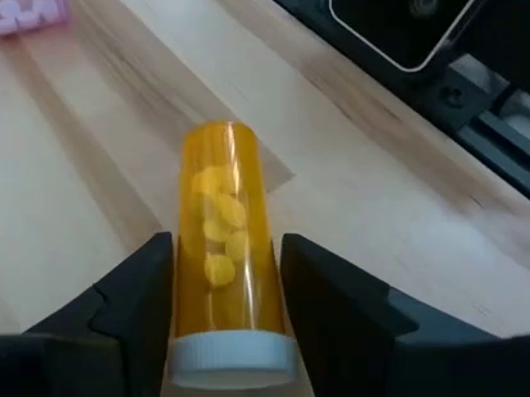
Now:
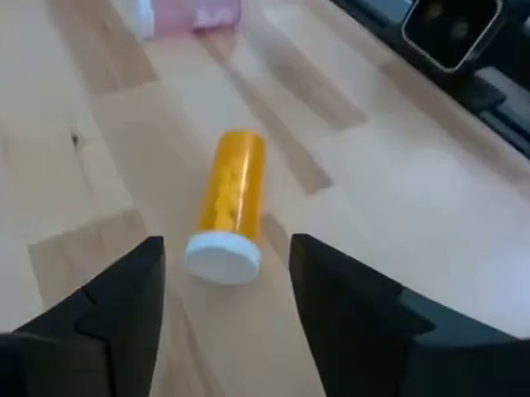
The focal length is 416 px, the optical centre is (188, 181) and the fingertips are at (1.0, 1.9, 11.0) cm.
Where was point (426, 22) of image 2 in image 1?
out of view
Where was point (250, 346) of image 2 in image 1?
out of view
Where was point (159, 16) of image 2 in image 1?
out of view
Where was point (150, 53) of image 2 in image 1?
out of view
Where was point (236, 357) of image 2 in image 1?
out of view
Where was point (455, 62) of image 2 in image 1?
[420, 57]
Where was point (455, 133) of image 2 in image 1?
[426, 176]
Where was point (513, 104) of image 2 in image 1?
[509, 114]
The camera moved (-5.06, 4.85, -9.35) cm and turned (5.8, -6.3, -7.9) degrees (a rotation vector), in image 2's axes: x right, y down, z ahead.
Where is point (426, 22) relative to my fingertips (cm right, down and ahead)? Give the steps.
Same point in image 1: out of view, so can't triangulate
Depth by eye ≈ 23.0 cm
Right of the camera ≈ 13.3 cm
Down from the camera ≈ -8.9 cm
Offset = (right, down, depth) - fingertips = (13.3, -8.9, 23.0) - (1.0, 1.9, 11.0) = (12.3, -10.8, 12.0) cm
Is that point where the fingertips would close? no
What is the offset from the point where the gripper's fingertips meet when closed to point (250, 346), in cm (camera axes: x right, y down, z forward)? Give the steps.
Same point in image 1: out of view, so can't triangulate
Depth by eye ≈ 14.4 cm
Right of the camera = (x - centre x) * depth / focal length = (250 - 188) * 14.4 / 416 = 2.1 cm
Down from the camera = (y - centre y) * depth / focal length = (346 - 181) * 14.4 / 416 = 5.7 cm
Offset = (right, down, depth) - fingertips = (2.1, 5.7, 14.4) - (1.0, 1.9, 11.0) = (1.1, 3.8, 3.4) cm
Is that point where the fingertips would close? no
